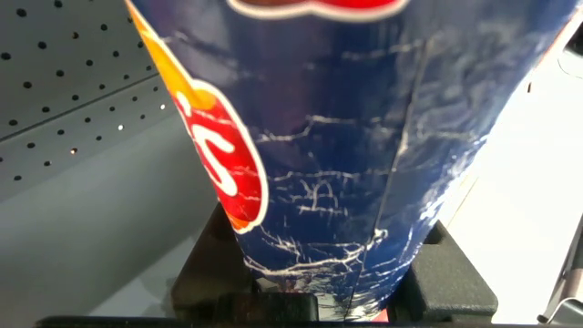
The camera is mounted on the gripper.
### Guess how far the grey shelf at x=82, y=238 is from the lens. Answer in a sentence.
The grey shelf at x=82, y=238 has a depth from the camera of 23.2 centimeters.

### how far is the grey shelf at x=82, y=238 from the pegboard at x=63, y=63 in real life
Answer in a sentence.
The straight-line distance between the pegboard at x=63, y=63 and the grey shelf at x=82, y=238 is 14.7 centimeters.

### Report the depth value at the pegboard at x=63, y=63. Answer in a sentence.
From the lens, the pegboard at x=63, y=63 is about 24.9 centimeters away.

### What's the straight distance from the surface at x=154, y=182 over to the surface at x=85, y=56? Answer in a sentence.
The real-world distance between the surface at x=154, y=182 and the surface at x=85, y=56 is approximately 12.4 centimeters.

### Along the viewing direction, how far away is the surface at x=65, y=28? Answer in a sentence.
In camera coordinates, the surface at x=65, y=28 has a depth of 23.7 centimeters.

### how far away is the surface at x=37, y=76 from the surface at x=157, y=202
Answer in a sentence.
Measured point to point, the surface at x=157, y=202 and the surface at x=37, y=76 are 13.8 centimeters apart.

